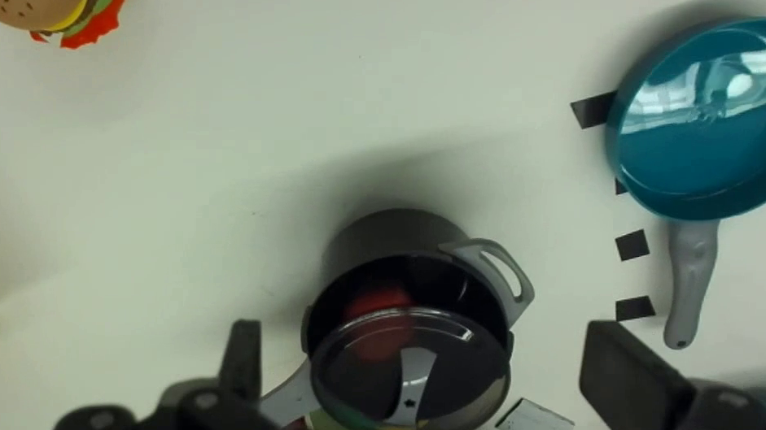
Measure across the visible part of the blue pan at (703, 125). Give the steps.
Physical span ≈ 10.8 cm
Edges: (614, 103), (762, 203)
Span in pixels = √((762 − 614)² + (203 − 103)²) = 179 px
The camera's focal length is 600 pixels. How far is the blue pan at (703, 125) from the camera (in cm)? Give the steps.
Depth = focal length × physical span ÷ span in pixels = 600 × 10.8 ÷ 179 = 36.2 cm
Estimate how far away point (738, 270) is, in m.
0.41
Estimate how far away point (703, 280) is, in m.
0.38
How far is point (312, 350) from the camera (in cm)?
34.6
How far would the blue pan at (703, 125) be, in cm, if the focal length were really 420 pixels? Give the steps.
Depth = focal length × physical span ÷ span in pixels = 420 × 10.8 ÷ 179 = 25.3 cm
